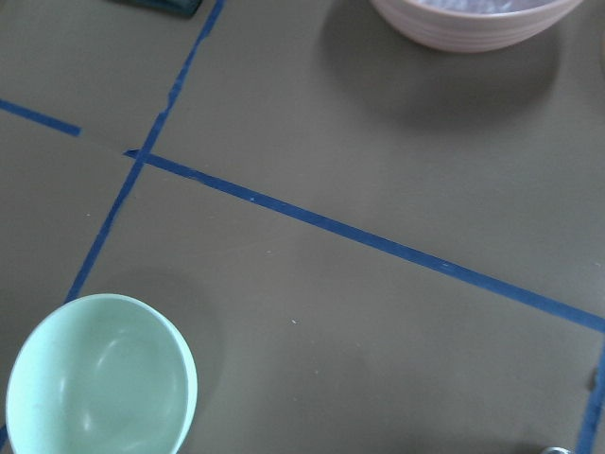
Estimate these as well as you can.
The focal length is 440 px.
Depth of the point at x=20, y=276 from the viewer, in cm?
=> 38.4
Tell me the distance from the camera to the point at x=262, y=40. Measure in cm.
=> 40.8
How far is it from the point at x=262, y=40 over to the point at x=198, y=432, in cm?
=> 34.1
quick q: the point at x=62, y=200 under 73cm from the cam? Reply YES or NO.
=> YES
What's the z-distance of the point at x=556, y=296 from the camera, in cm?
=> 31.9
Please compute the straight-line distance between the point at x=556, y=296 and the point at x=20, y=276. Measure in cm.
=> 43.9
